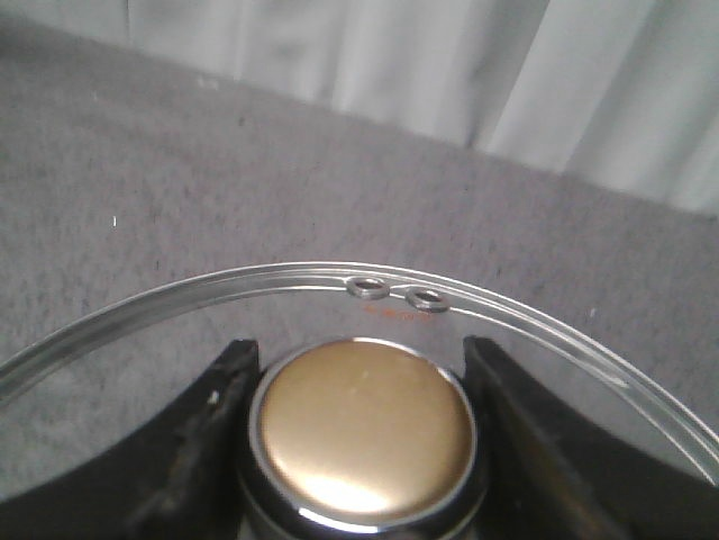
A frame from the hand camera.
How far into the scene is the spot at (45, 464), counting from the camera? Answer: 17.8 cm.
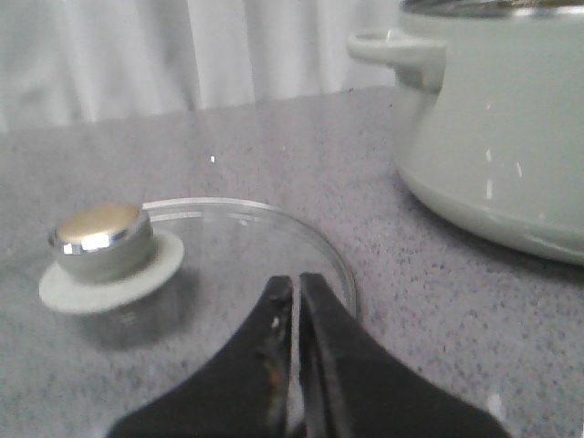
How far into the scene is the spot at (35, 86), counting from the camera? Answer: 64.0 cm.
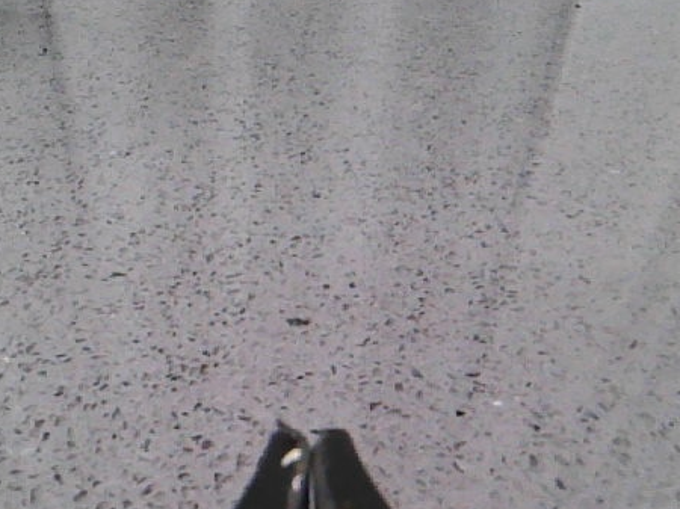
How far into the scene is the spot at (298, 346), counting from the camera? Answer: 19.3 cm.
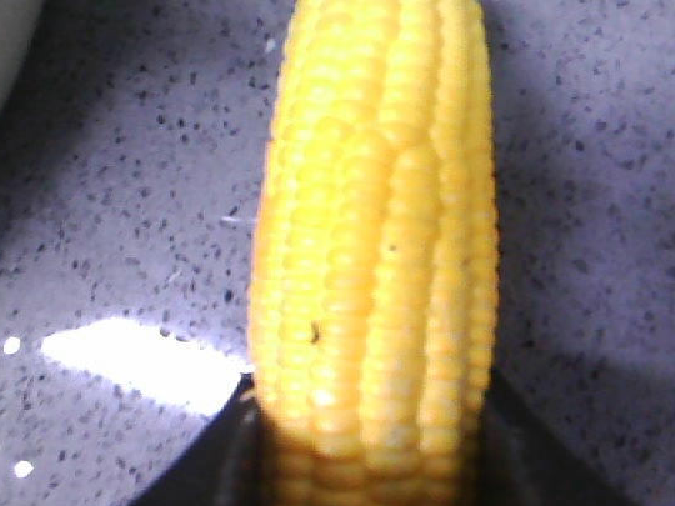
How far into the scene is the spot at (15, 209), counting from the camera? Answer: 16.4 cm.
